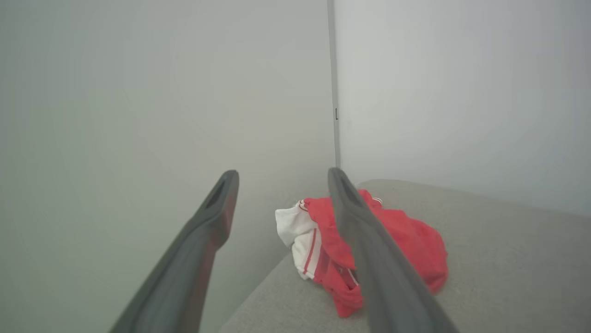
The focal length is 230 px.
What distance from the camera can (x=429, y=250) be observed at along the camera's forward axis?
0.249 meters

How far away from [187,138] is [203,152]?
0.039 meters

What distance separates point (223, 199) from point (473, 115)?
0.628m

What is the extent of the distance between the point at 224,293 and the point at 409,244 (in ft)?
1.451

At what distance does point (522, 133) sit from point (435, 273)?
455mm

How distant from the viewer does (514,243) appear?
0.288 meters

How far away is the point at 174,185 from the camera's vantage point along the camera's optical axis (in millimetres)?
390

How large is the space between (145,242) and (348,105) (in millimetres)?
618

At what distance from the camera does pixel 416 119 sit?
23.44 inches

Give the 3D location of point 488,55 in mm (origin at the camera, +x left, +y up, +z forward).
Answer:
(-411, 220, 455)

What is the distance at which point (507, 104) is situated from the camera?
464 mm

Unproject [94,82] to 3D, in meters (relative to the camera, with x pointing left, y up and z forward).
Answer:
(0.269, 0.105, 0.294)

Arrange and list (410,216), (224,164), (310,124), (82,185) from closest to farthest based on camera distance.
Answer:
(82,185), (410,216), (224,164), (310,124)

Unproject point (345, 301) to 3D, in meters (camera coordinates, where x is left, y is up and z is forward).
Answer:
(-0.051, -0.141, 0.222)

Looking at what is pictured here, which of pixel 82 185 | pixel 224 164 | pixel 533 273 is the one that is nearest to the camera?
pixel 533 273

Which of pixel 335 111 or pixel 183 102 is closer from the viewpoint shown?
pixel 183 102

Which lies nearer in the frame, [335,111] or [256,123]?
[256,123]

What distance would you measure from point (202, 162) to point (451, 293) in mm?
414

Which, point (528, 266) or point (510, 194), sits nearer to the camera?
point (528, 266)

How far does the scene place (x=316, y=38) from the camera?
581 millimetres

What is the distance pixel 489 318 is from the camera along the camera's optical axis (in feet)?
0.698

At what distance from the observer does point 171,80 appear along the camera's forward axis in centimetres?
35.8

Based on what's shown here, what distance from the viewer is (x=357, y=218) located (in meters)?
0.076
